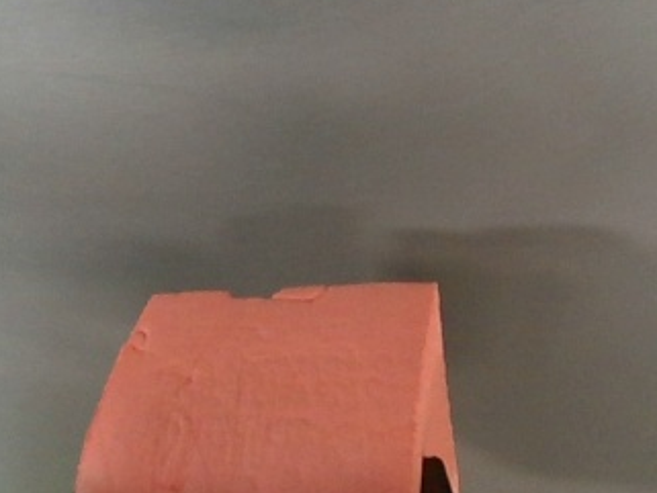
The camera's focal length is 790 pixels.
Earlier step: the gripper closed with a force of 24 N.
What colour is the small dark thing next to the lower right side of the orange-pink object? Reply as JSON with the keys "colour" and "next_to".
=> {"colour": "black", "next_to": "orange-pink object"}
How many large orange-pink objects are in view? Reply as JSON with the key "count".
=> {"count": 1}
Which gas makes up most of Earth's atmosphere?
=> Nitrogen
i need the depth for the point at (420,287)
(in millimetres) Roughly is fine. Spell it out.
=> one hundred sixty-one millimetres
Which sits further from the lens, the point at (330,479) or the point at (576,226)?
=> the point at (576,226)
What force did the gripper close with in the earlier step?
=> The gripper closed with a force of 24 N.
What is the distance between the camera and the orange block @ (269,459) (millimetres)? Roughly is fine. Spell it out.
=> one hundred thirty-three millimetres
Depth order question: does the point at (617,158) come after the point at (193,78) going away from the camera? Return a boolean.
=> false
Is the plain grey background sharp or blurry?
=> Blurry
